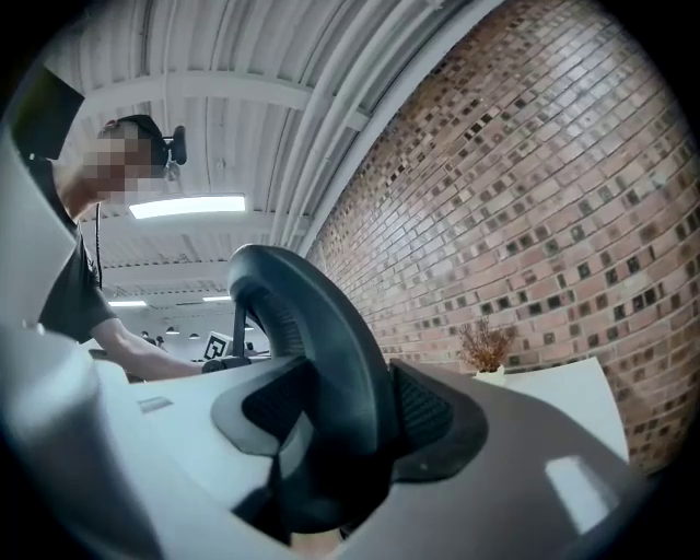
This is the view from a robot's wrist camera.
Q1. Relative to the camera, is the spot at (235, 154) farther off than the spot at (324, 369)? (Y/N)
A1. Y.

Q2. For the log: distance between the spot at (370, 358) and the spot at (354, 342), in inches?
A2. 0.4

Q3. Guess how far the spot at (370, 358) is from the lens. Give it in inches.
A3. 3.0

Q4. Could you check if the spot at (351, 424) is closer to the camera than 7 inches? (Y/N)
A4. Y.

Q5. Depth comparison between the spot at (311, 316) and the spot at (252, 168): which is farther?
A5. spot at (252, 168)

